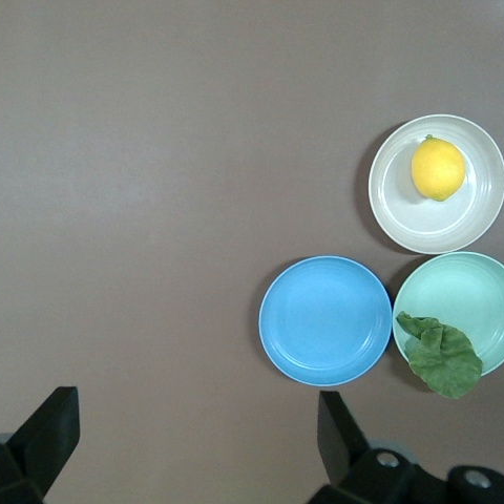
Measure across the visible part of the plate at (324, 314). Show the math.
Real span: about 19.5 cm
Edge pixels: (259, 321), (391, 321)
Apparent span = 391 - 259 = 132 px
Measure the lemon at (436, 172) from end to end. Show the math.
Real span: about 7.5 cm
Edge pixels: (427, 196), (448, 142)
Apparent span = sqrt((448 - 427)^2 + (196 - 142)^2) = 58 px
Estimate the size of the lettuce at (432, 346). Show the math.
Real span: about 14.9 cm
Edge pixels: (399, 313), (473, 386)
Apparent span = sqrt((473 - 399)^2 + (386 - 313)^2) = 104 px
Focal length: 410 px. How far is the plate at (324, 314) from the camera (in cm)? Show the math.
Depth = focal length * real span / apparent span = 410 * 19.5 / 132 = 60.6 cm
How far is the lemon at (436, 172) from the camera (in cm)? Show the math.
Depth = focal length * real span / apparent span = 410 * 7.5 / 58 = 53.0 cm
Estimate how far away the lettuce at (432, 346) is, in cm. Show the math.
Depth = focal length * real span / apparent span = 410 * 14.9 / 104 = 58.7 cm
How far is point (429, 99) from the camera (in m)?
0.589
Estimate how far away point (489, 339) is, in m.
0.619
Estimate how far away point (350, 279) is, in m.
0.608
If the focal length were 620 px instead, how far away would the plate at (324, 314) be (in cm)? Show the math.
Depth = focal length * real span / apparent span = 620 * 19.5 / 132 = 91.6 cm
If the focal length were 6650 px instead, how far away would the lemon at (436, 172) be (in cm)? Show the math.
Depth = focal length * real span / apparent span = 6650 * 7.5 / 58 = 859.9 cm
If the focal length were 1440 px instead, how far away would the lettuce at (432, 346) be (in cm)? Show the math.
Depth = focal length * real span / apparent span = 1440 * 14.9 / 104 = 206.3 cm
